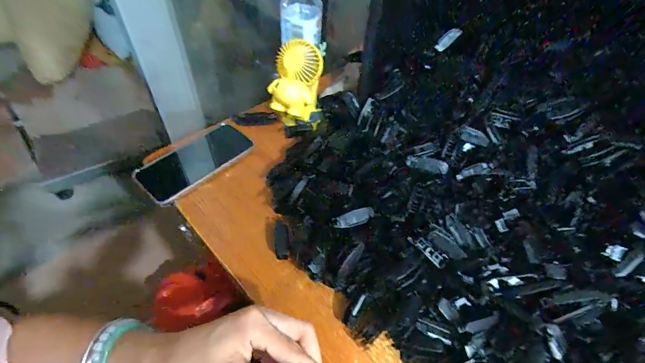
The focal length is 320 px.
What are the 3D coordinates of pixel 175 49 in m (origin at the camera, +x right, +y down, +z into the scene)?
(-0.232, -0.209, 0.504)

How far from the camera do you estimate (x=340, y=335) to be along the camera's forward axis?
0.341 metres

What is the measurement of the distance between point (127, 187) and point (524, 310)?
4.268 feet

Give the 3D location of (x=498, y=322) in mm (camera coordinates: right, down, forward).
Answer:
(169, 135, 307)

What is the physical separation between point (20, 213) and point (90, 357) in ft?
3.792

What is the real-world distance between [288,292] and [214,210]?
161 mm

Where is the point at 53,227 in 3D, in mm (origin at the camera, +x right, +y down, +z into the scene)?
(-929, 160, 1103)

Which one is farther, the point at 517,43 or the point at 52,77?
the point at 52,77

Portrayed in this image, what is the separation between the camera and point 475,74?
0.489 m

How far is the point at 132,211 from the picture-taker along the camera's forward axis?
47.34 inches

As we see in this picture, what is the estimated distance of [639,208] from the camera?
374mm

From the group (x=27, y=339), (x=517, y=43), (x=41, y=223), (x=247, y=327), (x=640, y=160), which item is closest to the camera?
(x=247, y=327)

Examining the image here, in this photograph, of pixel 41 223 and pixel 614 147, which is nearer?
pixel 614 147

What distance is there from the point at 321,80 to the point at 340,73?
4.2 centimetres

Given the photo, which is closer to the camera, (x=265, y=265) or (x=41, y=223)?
(x=265, y=265)

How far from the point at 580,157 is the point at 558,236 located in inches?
5.89

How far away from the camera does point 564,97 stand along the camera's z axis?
46.2 cm

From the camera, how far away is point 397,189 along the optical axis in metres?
0.383

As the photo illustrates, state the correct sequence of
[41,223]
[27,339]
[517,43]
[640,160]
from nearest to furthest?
1. [27,339]
2. [640,160]
3. [517,43]
4. [41,223]

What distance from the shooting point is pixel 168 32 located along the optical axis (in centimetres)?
46.7

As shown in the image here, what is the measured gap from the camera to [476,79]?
48.9cm

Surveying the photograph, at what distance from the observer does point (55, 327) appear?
30.5 centimetres

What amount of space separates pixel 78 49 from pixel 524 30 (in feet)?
6.713
